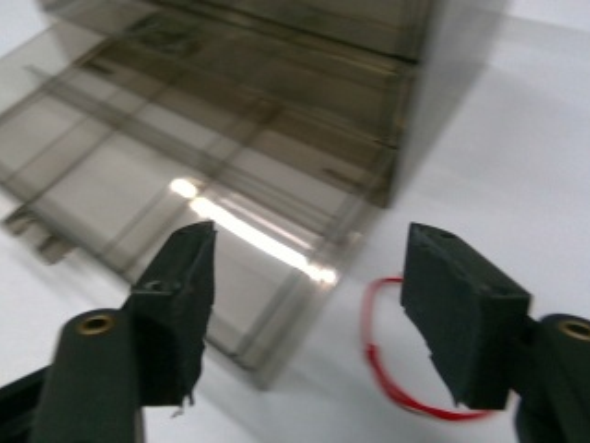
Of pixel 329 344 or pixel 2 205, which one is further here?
pixel 2 205

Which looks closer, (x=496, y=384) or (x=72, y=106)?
(x=496, y=384)

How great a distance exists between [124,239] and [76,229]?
2.6cm

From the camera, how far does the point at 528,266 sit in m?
0.16

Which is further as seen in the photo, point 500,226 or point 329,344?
point 500,226

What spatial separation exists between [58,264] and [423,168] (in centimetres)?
17.3

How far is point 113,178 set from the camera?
0.652 feet

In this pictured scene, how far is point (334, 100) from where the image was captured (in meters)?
0.15

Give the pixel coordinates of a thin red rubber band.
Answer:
(369, 333)

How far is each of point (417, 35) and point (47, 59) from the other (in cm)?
25.3

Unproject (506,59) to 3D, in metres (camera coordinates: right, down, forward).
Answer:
(0.120, -0.092, 0.236)

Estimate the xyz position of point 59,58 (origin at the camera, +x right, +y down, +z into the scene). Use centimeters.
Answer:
(-15.8, -11.0, 25.8)

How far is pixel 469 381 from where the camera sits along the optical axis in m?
0.07

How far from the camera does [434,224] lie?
175 millimetres

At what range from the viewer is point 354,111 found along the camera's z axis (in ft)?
0.50

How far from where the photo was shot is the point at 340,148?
7.90 inches

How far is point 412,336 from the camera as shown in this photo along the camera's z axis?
14.8 centimetres

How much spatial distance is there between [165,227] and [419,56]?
0.12 m
